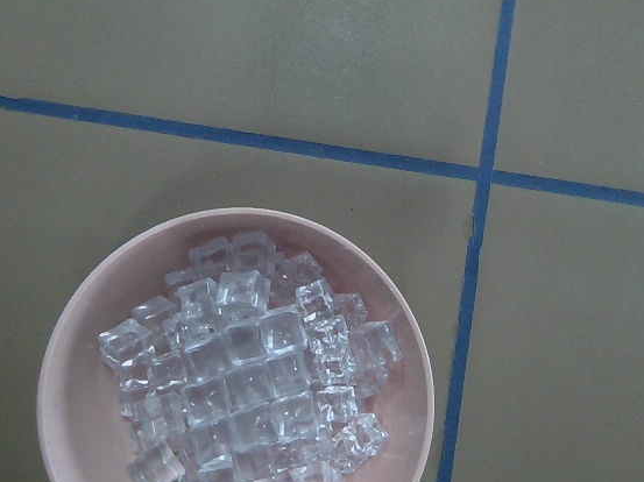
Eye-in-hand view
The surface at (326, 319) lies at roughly thirty-two centimetres from the camera.
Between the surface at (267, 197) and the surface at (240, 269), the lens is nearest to the surface at (240, 269).
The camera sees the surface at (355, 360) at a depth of thirty-two centimetres.
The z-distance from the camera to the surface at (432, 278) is thirty-eight centimetres.
